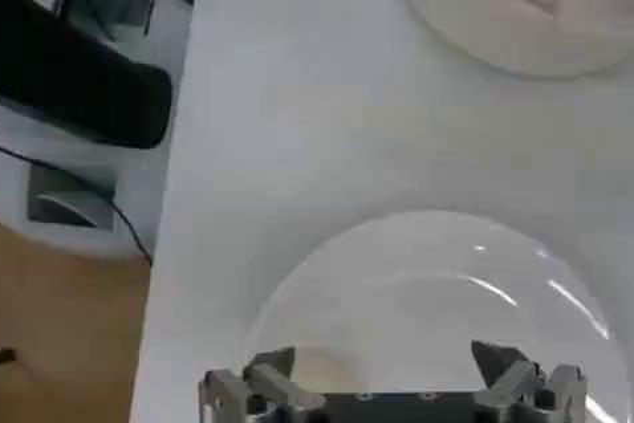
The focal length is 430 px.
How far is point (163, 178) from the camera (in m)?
0.841
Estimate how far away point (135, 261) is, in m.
1.051
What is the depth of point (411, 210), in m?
0.367
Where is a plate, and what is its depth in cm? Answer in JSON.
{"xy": [425, 281], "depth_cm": 35.1}
